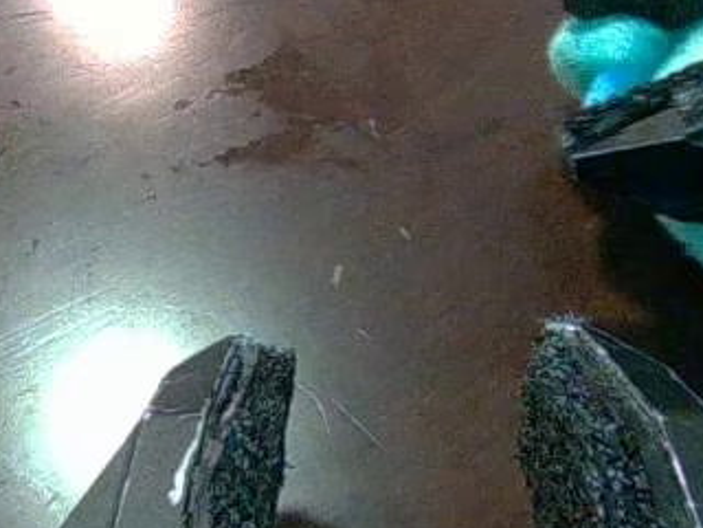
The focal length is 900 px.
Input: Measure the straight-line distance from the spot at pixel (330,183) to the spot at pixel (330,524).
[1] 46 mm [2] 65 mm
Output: [2] 65 mm
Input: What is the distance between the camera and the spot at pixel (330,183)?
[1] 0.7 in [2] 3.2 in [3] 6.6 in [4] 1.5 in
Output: [3] 6.6 in
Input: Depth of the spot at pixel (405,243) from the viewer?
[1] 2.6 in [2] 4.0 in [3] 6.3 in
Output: [3] 6.3 in
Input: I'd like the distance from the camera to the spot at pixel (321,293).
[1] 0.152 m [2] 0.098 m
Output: [1] 0.152 m
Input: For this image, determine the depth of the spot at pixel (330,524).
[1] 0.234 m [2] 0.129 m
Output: [2] 0.129 m
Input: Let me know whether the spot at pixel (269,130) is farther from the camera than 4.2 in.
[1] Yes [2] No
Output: [1] Yes
